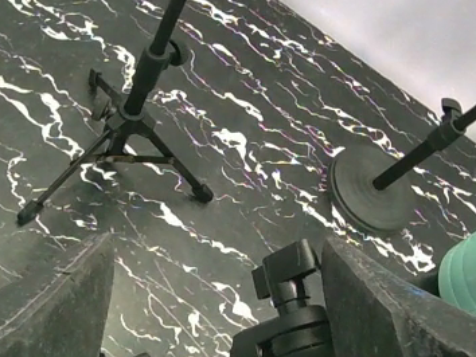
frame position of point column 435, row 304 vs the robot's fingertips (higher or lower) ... lower
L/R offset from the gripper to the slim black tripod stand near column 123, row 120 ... left: 80mm
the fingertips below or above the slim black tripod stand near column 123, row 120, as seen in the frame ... below
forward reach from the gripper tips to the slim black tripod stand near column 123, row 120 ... 235mm
